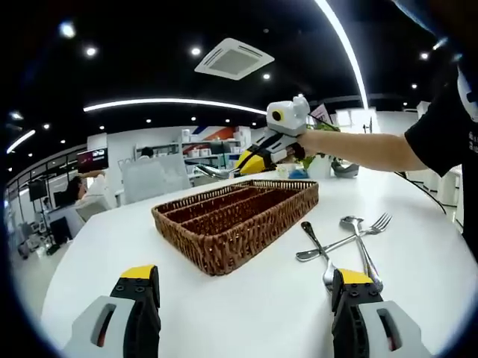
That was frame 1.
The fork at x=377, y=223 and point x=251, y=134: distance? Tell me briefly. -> approx 17.8 ft
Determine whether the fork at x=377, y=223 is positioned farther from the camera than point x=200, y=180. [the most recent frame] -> Nope.
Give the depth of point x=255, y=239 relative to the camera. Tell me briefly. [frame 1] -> Somewhere near 0.6 ft.
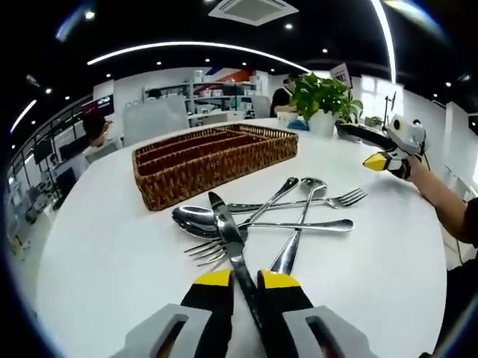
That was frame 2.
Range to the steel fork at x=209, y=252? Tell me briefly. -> It's about 0.5 ft away.
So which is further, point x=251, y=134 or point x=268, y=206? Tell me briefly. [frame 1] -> Point x=251, y=134 is farther.
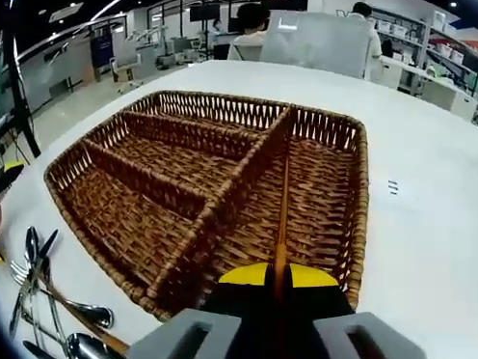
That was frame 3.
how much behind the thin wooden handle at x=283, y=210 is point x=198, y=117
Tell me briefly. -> I'd say 0.5 ft.
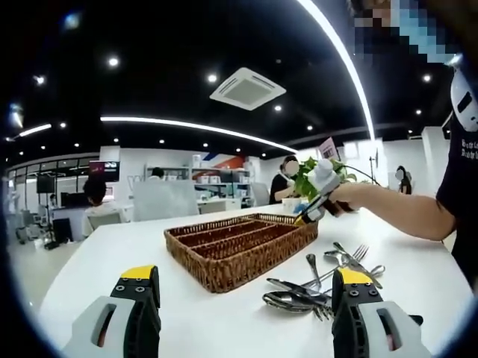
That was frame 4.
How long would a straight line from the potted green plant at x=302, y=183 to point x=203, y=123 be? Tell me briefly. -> It's about 11.7 ft.
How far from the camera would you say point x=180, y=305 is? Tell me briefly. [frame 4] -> Its depth is about 0.5 ft.
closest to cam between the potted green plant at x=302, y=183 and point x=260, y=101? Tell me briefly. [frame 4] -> Looks like the potted green plant at x=302, y=183.
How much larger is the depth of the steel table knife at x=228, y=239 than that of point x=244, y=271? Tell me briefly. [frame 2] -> It's 0.1 ft farther away.
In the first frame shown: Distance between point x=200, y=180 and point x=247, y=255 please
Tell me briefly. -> They're about 9.9 ft apart.
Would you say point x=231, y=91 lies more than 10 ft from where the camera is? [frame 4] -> Nope.
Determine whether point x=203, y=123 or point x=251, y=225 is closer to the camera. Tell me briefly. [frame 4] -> Point x=251, y=225 is nearer.
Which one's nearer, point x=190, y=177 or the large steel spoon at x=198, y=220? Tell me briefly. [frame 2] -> The large steel spoon at x=198, y=220.
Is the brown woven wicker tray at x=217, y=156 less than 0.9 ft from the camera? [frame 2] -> Yep.
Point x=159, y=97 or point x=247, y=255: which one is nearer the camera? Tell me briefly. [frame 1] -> Point x=247, y=255 is the nearer one.
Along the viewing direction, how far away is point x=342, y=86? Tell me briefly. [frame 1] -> About 8.6 ft.
